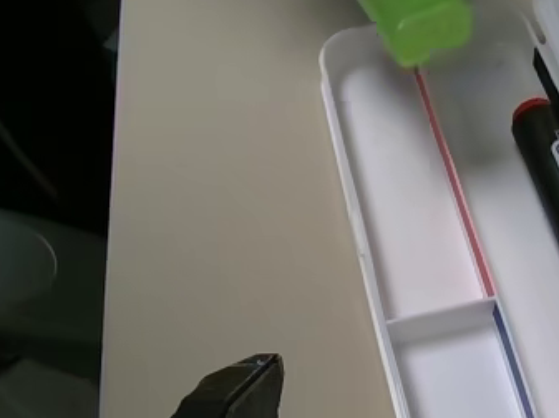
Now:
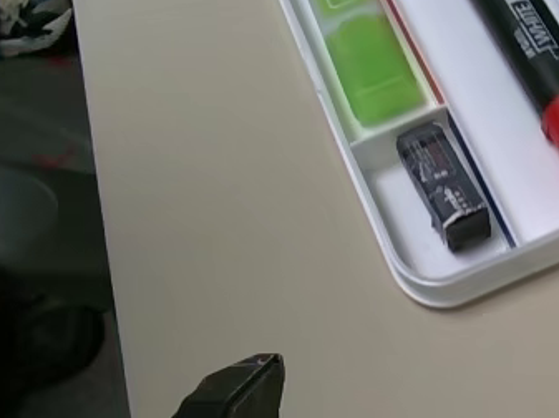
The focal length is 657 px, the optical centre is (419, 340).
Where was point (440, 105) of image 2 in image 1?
[488, 297]
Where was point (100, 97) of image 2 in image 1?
[128, 205]
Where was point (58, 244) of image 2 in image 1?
[49, 308]
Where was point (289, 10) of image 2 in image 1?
[342, 154]
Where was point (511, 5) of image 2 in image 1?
out of view
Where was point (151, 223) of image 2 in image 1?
[158, 359]
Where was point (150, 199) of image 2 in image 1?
[161, 332]
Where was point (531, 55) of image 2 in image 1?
out of view
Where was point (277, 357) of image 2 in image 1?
on the gripper
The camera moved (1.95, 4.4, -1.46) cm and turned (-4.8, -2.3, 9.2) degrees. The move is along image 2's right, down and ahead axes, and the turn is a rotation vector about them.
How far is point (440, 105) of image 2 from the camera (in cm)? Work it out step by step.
In image 1: (488, 297)
Lens distortion: small
With the camera's turn undone = (488, 297) rotated by (4.8, 2.3, -9.2) degrees = (503, 228)
Shift in y = 228 - 105 = 123 px
Pixels from centre = 228 - 340 = -112 px
Depth = (focal length × move down - pixels from centre × move ahead) / shift = (657 × 4.4 - (-112) × (-1.46)) / 123 = (2890.8 - 163.52) / 123 = 2727.28 / 123 = 22.2 cm
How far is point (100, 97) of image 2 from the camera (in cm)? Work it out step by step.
In image 1: (128, 205)
Lens distortion: small
With the camera's turn undone = (128, 205) rotated by (4.8, 2.3, -9.2) degrees = (132, 196)
Shift in y = 196 - 97 = 99 px
Pixels from centre = 196 - 340 = -144 px
Depth = (focal length × move down - pixels from centre × move ahead) / shift = (657 × 4.4 - (-144) × (-1.46)) / 99 = (2890.8 - 210.24) / 99 = 2680.56 / 99 = 27.1 cm
